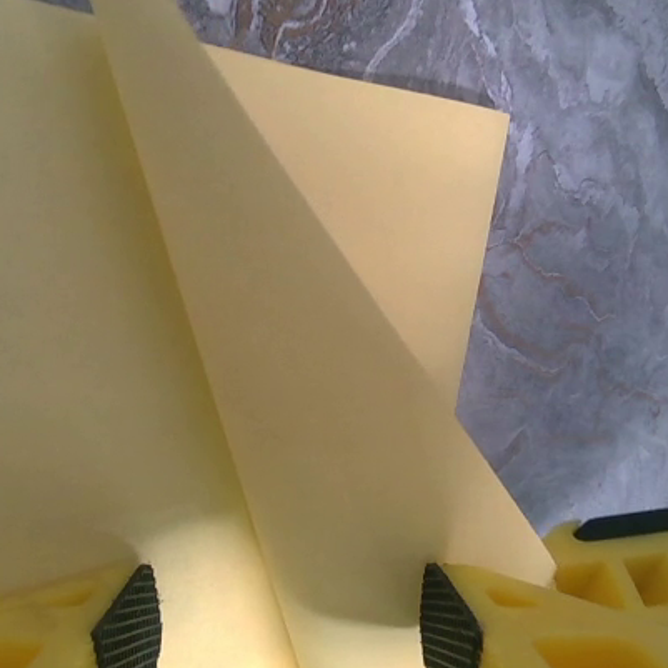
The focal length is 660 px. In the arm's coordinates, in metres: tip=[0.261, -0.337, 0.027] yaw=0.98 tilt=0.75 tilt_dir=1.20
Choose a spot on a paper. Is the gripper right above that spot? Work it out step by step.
Paper: pixel (54, 403)
Going straight down, the gripper lands at: (264, 583)
Gap right in the picture ≈ -0.025 m
Gap up in the picture ≈ 0.032 m
Picture right, in the arm's axes = (cos(yaw), sin(yaw)) = (cos(0.98), sin(0.98)) = (0.557, 0.830)
Picture up, in the arm's axes = (-sin(yaw), cos(yaw)) = (-0.830, 0.557)
Move = gap right × picture right + gap up × picture up = -0.025 × (0.557, 0.830) + 0.032 × (-0.830, 0.557) = (-0.040, -0.003) m
New position = tip + move = (0.261, -0.337) + (-0.040, -0.003) = (0.221, -0.340) m
Length of the move = √((-0.040)² + (-0.003)²) = 0.040 m
Lined up (within 0.02 m)? 0.040 ≥ 0.02, so no
